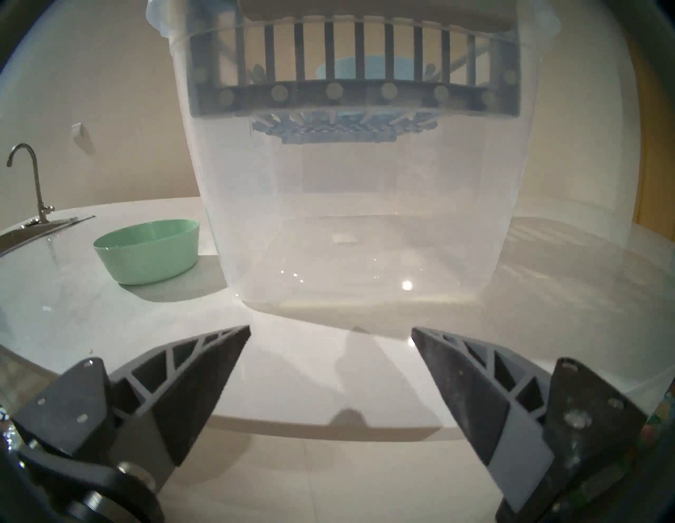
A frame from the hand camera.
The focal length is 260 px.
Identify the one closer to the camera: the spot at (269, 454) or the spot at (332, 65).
The nearer one is the spot at (269, 454).
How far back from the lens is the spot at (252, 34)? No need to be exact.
About 13 cm from the camera.
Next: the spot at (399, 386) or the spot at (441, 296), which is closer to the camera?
Pretty sure it's the spot at (399, 386).
